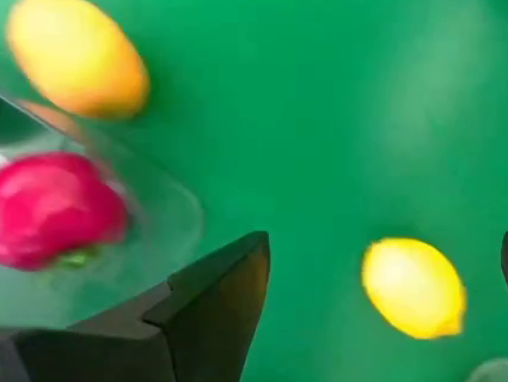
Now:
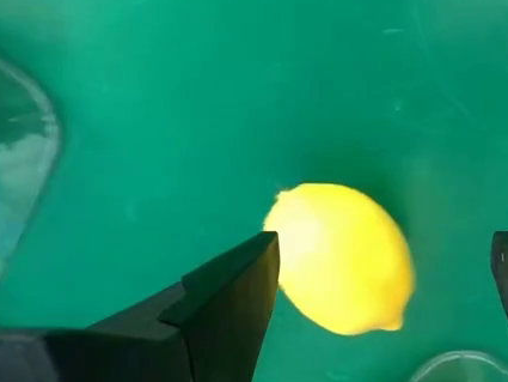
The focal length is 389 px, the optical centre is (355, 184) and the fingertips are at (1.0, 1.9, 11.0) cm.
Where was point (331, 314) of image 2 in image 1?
[412, 325]
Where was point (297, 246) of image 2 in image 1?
[387, 278]
